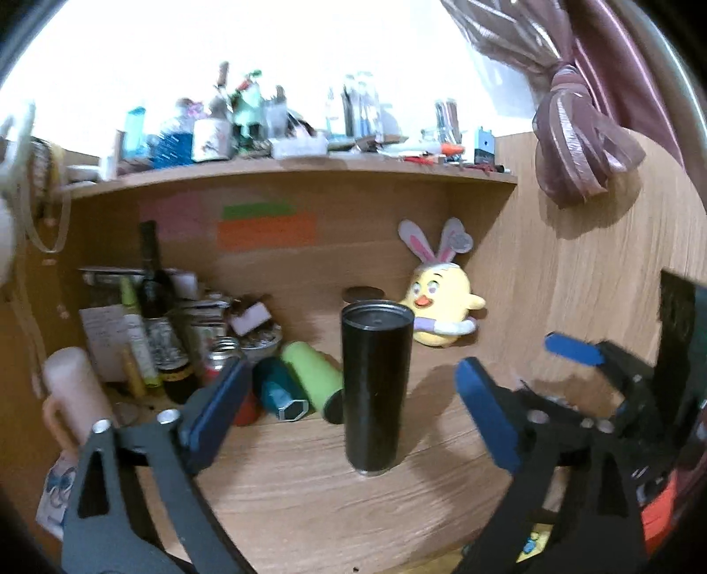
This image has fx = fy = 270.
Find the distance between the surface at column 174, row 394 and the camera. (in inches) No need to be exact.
14 inches
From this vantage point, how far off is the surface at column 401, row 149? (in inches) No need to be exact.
15 inches
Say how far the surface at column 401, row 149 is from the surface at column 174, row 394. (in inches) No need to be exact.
21 inches
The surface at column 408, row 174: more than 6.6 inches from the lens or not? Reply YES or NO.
YES
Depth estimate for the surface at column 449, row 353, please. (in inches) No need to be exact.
22 inches
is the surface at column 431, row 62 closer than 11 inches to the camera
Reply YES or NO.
NO
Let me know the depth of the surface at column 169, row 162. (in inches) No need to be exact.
11 inches
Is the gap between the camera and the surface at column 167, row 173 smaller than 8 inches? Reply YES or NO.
NO
